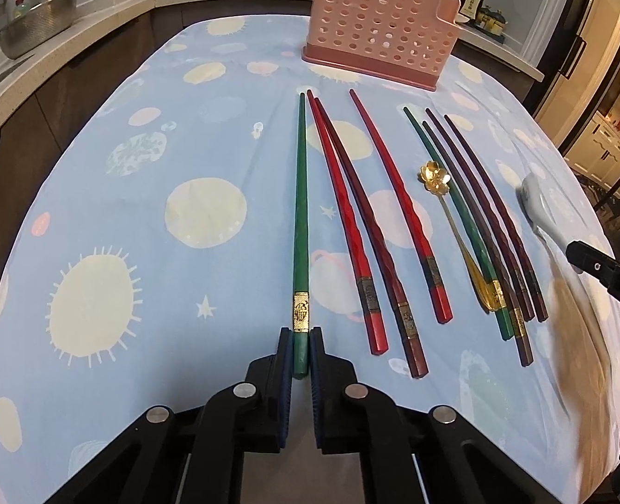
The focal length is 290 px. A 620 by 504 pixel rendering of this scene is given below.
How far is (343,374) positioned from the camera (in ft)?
0.274

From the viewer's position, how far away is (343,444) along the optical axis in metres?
0.060

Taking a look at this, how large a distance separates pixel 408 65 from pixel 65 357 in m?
0.432

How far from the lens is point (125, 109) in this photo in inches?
8.19

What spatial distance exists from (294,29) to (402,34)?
183 millimetres

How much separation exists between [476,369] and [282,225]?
141 mm

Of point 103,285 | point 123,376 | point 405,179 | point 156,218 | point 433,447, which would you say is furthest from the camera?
point 405,179

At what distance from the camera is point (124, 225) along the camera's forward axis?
0.145m

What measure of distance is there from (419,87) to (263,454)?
0.410 metres

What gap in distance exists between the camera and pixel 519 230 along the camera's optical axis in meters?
0.200

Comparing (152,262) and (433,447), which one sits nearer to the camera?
(433,447)

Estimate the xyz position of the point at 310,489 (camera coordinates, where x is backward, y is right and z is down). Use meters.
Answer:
(-0.093, 0.001, 0.104)

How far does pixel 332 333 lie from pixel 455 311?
0.077m

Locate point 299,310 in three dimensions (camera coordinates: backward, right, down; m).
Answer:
(-0.135, -0.005, 0.028)

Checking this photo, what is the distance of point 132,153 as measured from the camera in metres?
0.177

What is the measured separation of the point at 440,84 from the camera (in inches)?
13.41

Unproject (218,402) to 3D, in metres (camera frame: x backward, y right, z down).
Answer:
(-0.064, -0.024, 0.039)

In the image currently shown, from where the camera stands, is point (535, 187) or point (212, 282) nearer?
point (212, 282)

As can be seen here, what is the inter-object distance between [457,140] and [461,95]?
0.167m

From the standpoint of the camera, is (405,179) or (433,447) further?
(405,179)

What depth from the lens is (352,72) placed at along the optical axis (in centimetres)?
28.6

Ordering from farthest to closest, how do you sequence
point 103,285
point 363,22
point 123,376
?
point 363,22, point 103,285, point 123,376

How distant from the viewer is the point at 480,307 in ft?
0.506
